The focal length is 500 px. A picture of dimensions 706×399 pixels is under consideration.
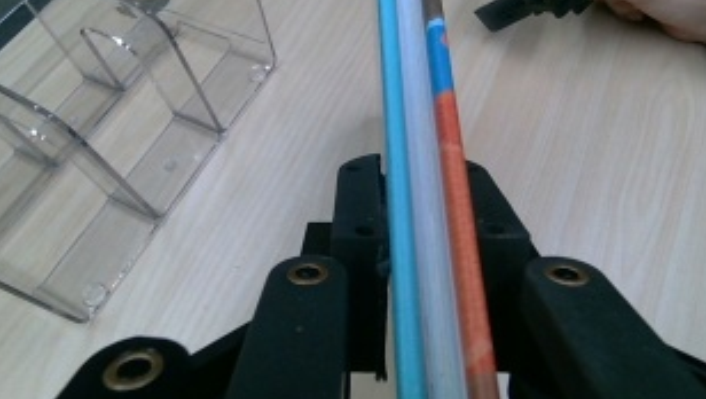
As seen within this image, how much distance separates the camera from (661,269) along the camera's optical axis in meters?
0.313

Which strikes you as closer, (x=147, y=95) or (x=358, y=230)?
(x=358, y=230)

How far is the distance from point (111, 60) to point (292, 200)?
0.207 m

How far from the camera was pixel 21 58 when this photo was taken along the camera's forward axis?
436mm

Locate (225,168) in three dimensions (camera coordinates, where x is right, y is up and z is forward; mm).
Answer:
(-93, 23, 368)

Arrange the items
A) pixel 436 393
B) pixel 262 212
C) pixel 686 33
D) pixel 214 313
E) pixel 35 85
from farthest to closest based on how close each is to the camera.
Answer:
pixel 35 85
pixel 686 33
pixel 262 212
pixel 214 313
pixel 436 393

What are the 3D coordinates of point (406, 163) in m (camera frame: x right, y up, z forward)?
(0.009, 0.006, 0.083)

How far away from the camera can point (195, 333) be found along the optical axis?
0.317m

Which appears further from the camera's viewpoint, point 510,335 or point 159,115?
point 159,115

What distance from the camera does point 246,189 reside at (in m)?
0.359

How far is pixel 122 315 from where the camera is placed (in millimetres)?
326

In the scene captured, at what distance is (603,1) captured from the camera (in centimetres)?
41.5

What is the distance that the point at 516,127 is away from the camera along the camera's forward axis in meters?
0.366

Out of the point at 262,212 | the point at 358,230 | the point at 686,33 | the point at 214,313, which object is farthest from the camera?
the point at 686,33

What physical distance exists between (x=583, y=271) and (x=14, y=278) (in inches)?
14.92

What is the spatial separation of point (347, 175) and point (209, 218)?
0.260 meters

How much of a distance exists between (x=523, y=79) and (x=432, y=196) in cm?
34.3

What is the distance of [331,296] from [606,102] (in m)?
0.369

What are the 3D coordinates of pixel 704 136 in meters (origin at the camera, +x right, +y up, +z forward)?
(0.256, 0.046, 0.352)

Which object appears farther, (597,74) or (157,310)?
(597,74)

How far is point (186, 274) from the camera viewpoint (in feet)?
1.097

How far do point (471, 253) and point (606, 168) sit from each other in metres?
0.318

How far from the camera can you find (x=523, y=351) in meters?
0.079
